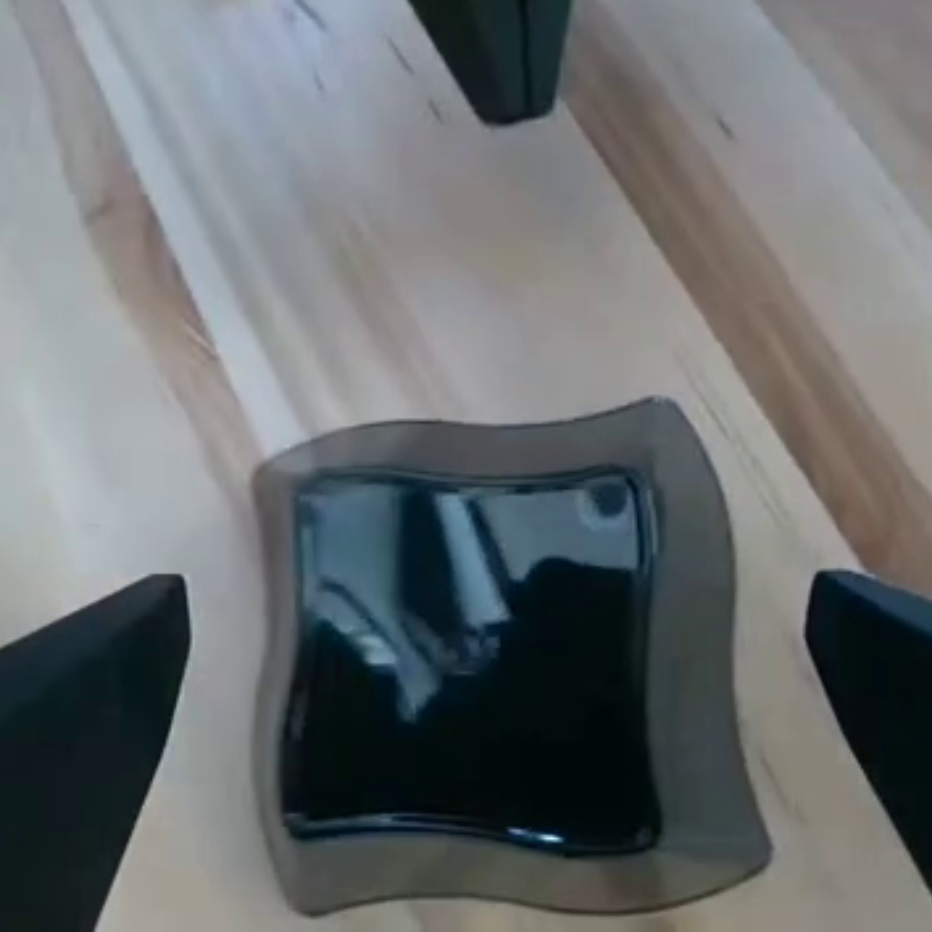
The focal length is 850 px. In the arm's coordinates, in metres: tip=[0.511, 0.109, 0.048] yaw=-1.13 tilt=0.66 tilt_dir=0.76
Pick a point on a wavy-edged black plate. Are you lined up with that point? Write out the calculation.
Wavy-edged black plate: at (488, 654)
Where the gripper would land, going straight down: (551, 625)
Error right in the image ≈ -0.010 m
Error up in the image ≈ -0.005 m
Image right, in the arm's axes = (cos(yaw), sin(yaw)) = (cos(-1.13), sin(-1.13)) = (0.427, -0.904)
Image up, in the arm's axes = (-sin(yaw), cos(yaw)) = (0.904, 0.427)
Move = error right × image right + error up × image up = -0.010 × (0.427, -0.904) + (-0.005) × (0.904, 0.427) = (-0.009, 0.007) m
Target = tip + move = (0.511, 0.109) + (-0.009, 0.007) = (0.502, 0.116) m
Distance to move = √((-0.009)² + 0.007²) = 0.011 m
Lined up (within 0.02 m)? 0.011 < 0.02, so yes
